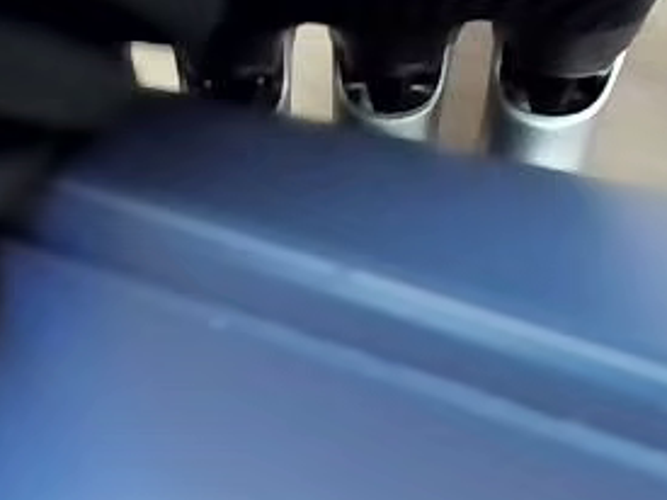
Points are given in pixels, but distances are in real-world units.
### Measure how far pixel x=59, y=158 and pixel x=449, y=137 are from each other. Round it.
7 centimetres

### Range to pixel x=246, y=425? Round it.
7 centimetres

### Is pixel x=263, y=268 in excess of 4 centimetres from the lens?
Yes

